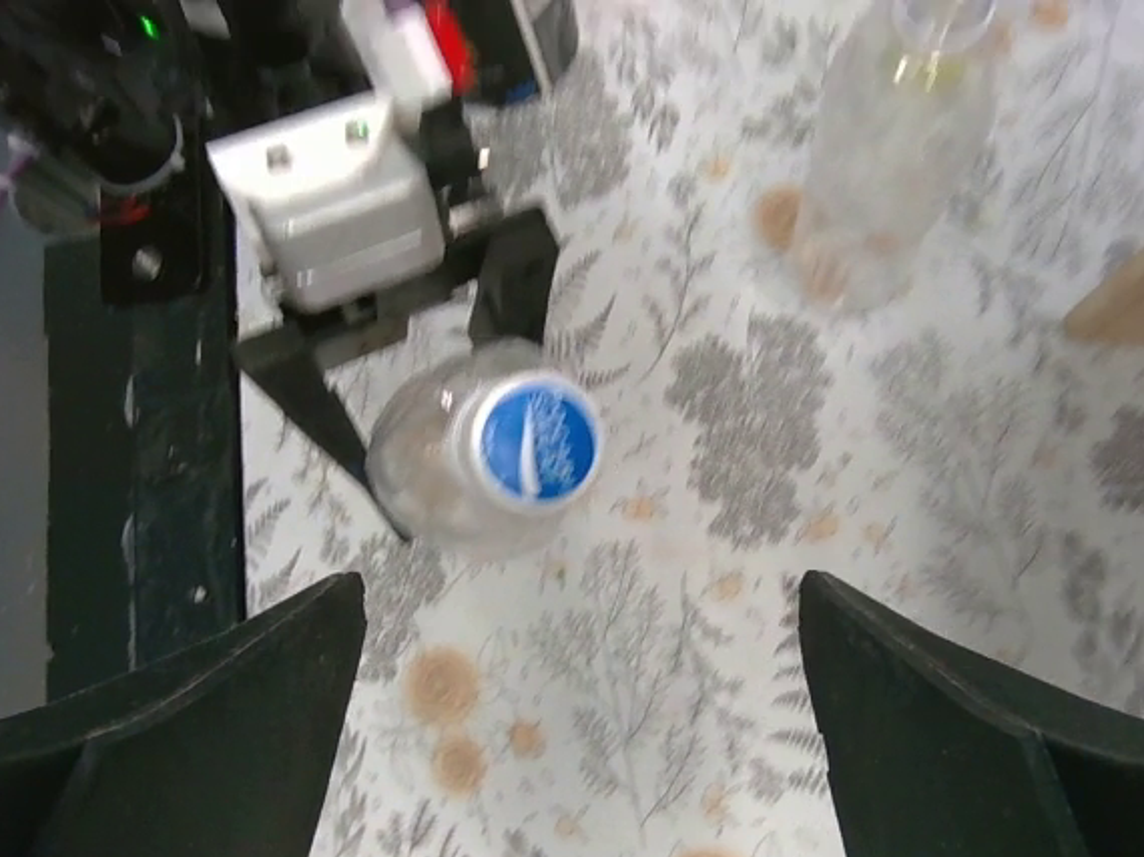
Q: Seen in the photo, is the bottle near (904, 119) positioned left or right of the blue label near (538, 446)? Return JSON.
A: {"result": "right"}
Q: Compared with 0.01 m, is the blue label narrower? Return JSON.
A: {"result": false}
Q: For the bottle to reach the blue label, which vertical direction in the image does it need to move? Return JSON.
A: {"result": "down"}
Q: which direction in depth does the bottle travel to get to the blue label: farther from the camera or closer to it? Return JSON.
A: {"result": "closer"}
